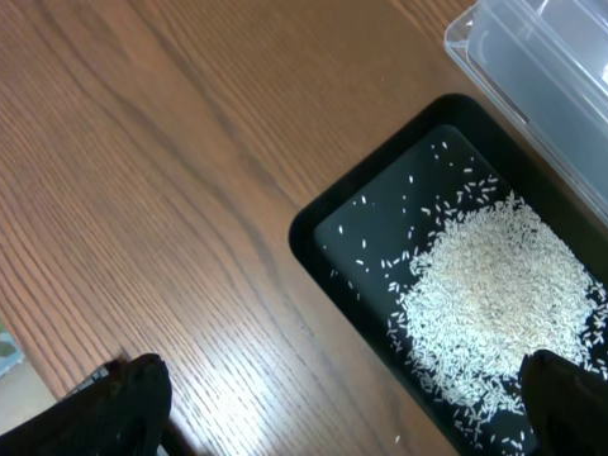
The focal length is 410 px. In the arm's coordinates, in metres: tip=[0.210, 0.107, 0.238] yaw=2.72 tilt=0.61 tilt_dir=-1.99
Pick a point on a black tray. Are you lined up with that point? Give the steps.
Black tray: at (405, 177)
Going straight down, the gripper lands at: (341, 314)
Offset right in the picture ≈ 0.055 m
Offset up in the picture ≈ 0.115 m
Picture right, in the arm's axes = (cos(yaw), sin(yaw)) = (cos(2.72), sin(2.72)) = (-0.912, 0.409)
Picture up, in the arm's axes = (-sin(yaw), cos(yaw)) = (-0.409, -0.912)
Move = offset right × picture right + offset up × picture up = 0.055 × (-0.912, 0.409) + 0.115 × (-0.409, -0.912) = (-0.097, -0.082) m
Goal = tip + move = (0.210, 0.107) + (-0.097, -0.082) = (0.113, 0.025) m
Distance to move = √((-0.097)² + (-0.082)²) = 0.127 m
Lined up (within 0.02 m)? 0.127 ≥ 0.02, so no
